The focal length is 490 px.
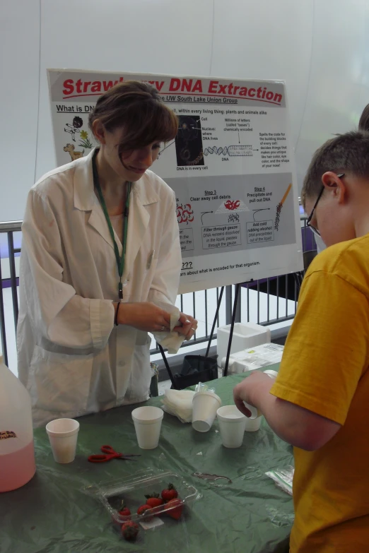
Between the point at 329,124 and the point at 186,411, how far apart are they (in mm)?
8248

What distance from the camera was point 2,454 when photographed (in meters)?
1.20

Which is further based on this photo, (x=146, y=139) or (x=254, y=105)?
(x=254, y=105)

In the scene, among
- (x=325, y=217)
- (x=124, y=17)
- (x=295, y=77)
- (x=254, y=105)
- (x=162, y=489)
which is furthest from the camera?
(x=295, y=77)

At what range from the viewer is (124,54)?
5.28 m

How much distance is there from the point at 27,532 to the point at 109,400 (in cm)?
72

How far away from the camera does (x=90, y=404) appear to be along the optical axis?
1.75m

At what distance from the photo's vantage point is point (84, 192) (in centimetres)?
167

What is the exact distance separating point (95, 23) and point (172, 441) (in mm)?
4750

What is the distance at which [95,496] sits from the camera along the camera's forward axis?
120 cm

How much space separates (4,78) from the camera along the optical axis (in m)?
4.71

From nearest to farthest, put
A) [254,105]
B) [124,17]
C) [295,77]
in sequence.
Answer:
1. [254,105]
2. [124,17]
3. [295,77]

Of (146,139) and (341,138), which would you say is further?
(146,139)

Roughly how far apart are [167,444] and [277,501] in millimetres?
377

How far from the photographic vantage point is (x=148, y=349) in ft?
6.15

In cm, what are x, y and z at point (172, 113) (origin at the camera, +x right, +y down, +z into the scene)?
(-4, -53, 159)

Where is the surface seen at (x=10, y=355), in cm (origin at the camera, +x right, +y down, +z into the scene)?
(-149, 68, 416)

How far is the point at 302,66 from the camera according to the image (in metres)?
7.64

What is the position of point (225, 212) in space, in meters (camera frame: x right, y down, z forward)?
(0.23, -0.35, 2.65)

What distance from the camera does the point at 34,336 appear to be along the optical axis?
1.73m

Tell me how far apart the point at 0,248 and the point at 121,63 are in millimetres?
2460

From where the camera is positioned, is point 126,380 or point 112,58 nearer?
point 126,380

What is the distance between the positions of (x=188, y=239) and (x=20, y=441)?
60.7 inches
